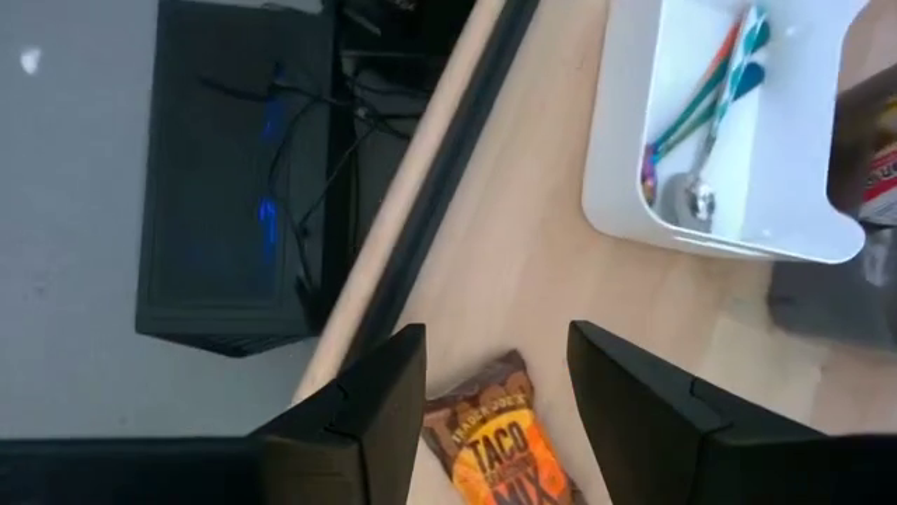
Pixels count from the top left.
For alignment with the packet at <484, 432>, how much vertical motion in the tool frame does the gripper need? Down 13.3cm
Moving forward 5cm along where it's aimed, does the hand stay short of the packet at <484, 432>? Yes
